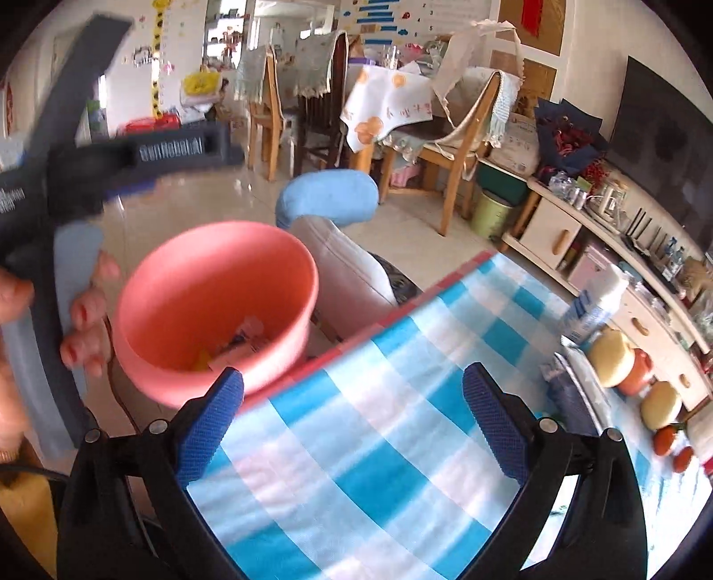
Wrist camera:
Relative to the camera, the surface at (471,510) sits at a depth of 0.157 m.
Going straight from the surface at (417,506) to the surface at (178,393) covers 0.201 m.
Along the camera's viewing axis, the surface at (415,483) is 0.176 m out.
